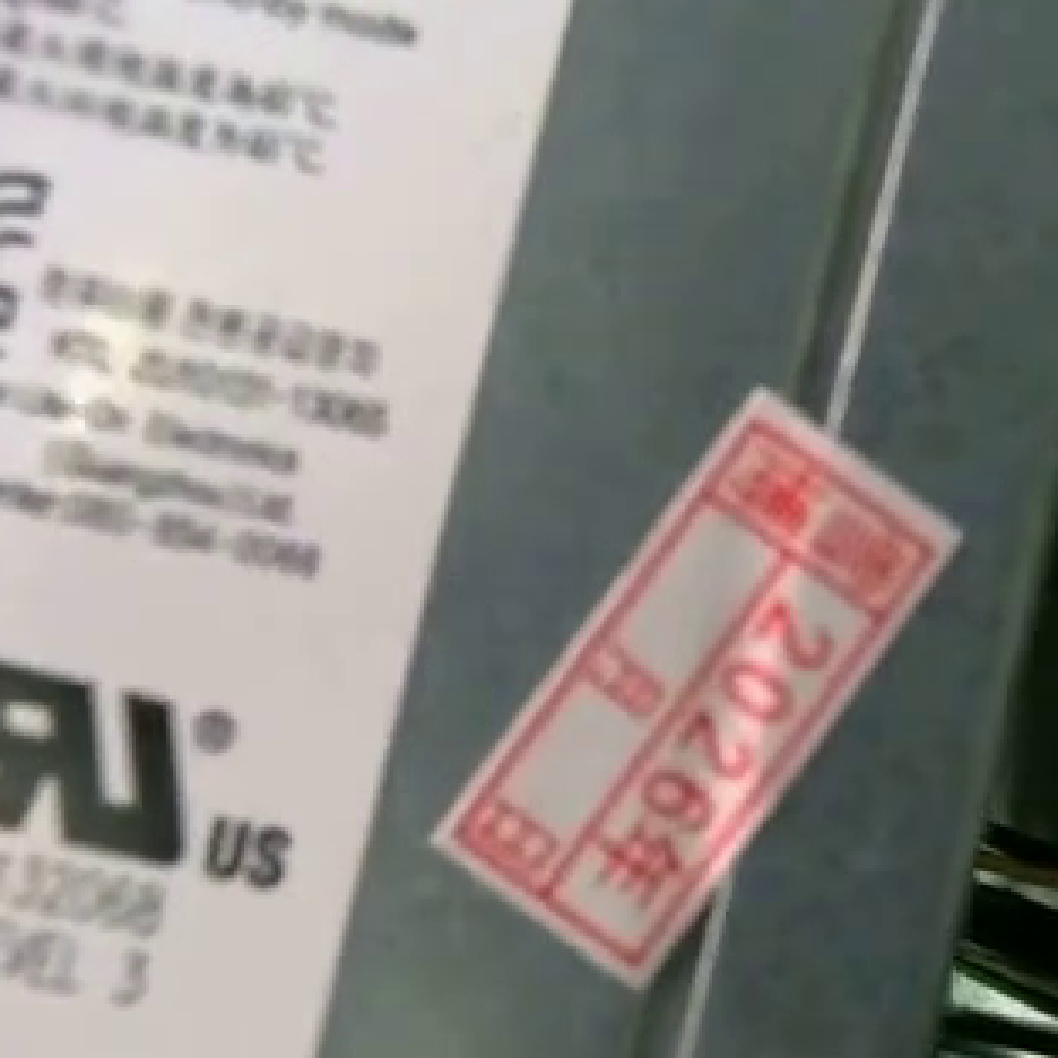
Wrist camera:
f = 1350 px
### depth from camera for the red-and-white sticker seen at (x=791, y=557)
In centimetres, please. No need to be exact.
approx. 4 centimetres

